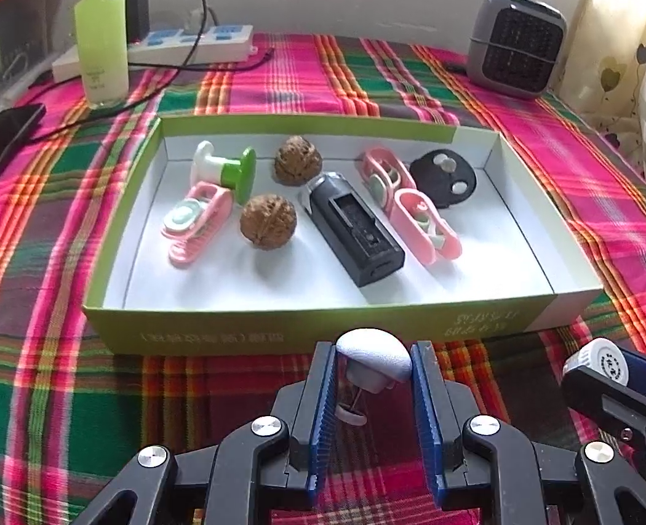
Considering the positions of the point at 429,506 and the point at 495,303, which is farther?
the point at 495,303

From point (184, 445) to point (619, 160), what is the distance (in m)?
0.509

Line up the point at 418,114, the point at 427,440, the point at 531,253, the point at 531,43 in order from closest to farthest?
the point at 427,440 → the point at 531,253 → the point at 418,114 → the point at 531,43

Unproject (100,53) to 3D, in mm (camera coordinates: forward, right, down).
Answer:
(259, -205, -181)

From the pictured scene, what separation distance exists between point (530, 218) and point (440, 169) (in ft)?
0.224

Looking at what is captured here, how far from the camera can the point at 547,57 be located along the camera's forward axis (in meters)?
0.357

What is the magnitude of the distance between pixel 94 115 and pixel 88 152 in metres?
0.070

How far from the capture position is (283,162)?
8.60 inches

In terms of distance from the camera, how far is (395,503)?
124mm

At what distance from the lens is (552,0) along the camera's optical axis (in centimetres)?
49.5

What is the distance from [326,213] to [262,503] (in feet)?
0.505

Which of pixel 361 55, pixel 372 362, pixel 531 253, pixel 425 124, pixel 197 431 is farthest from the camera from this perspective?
pixel 361 55

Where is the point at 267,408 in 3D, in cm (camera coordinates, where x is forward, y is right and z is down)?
(14.7, -2.4, 6.0)

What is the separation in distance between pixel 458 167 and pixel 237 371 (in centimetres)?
18.0

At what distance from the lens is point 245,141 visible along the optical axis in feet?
0.780

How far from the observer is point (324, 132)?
240 millimetres

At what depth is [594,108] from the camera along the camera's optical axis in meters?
0.565

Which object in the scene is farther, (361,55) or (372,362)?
(361,55)

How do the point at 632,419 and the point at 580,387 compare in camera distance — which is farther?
the point at 580,387

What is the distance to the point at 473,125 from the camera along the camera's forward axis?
32.4 centimetres

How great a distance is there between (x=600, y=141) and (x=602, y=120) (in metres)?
0.318

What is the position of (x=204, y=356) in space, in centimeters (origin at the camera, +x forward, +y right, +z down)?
(15.8, -5.3, 4.1)

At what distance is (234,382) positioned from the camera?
15.3 cm
